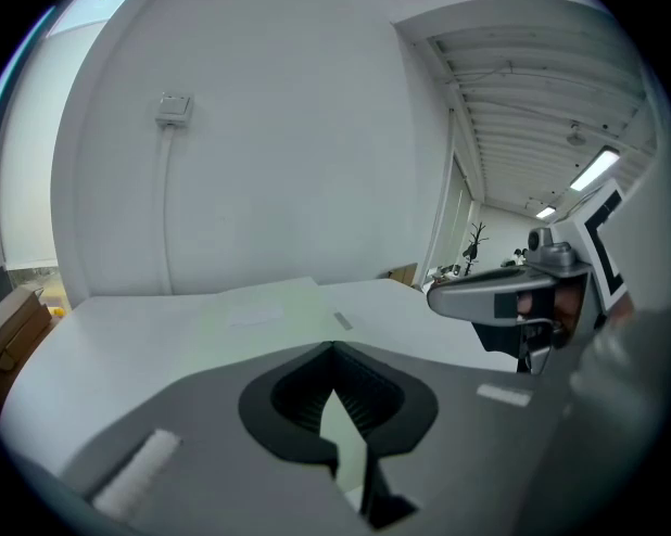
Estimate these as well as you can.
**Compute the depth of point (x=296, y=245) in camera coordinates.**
23.1 inches

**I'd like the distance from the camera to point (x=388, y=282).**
29.9 inches

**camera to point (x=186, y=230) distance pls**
13.7 inches

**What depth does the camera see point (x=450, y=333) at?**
15.9 inches

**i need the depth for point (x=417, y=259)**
56.4 inches

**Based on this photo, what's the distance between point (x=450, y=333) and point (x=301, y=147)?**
29.5 inches

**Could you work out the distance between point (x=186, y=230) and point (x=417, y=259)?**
63.0 inches

